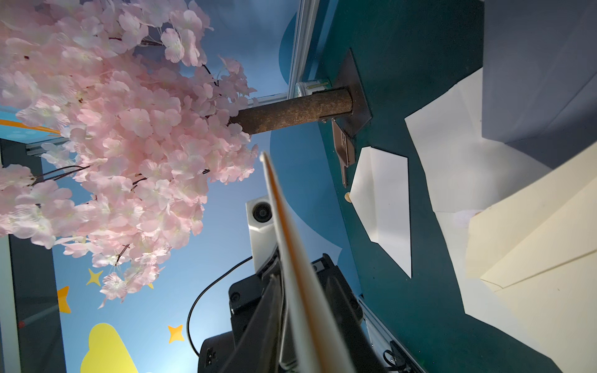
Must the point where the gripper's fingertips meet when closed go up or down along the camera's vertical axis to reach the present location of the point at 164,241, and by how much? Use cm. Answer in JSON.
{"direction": "down", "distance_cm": 3.6}

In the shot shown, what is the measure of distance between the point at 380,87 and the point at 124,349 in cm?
101.2

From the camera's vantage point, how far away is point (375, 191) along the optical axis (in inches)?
17.26

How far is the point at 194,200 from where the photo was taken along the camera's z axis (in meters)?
0.268

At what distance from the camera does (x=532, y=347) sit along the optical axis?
20.6 cm

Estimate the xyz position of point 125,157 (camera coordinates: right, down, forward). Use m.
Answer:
(-0.222, -0.020, 0.269)

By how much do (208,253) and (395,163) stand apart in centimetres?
65.9

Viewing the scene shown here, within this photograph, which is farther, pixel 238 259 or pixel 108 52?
pixel 238 259

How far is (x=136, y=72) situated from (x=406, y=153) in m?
0.420

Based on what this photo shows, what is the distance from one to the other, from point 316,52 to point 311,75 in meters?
0.086

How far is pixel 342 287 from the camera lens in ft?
0.516

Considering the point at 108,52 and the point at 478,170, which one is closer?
the point at 478,170

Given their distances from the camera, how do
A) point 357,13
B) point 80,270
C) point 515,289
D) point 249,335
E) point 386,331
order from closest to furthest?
point 249,335 < point 515,289 < point 357,13 < point 386,331 < point 80,270

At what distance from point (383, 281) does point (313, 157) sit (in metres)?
0.426

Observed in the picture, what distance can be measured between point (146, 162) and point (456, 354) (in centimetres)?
51.4

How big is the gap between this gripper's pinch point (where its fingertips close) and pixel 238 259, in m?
0.705

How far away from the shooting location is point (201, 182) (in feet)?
0.908

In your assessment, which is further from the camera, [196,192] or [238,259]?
[238,259]

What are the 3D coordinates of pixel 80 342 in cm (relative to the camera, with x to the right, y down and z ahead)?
(-68.5, 49.5, 66.1)

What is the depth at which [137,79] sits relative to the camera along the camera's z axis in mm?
303

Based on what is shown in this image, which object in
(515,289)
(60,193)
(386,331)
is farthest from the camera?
(386,331)

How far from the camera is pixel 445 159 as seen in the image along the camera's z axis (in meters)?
0.257

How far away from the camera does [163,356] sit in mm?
681

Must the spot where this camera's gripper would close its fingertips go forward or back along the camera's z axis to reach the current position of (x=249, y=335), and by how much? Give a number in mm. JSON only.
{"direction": "back", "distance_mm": 26}

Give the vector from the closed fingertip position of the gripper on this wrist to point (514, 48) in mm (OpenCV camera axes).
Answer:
(161, -138, 61)

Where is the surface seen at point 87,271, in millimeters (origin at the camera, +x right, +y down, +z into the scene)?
(-683, 295, 677)

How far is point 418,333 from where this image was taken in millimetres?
409
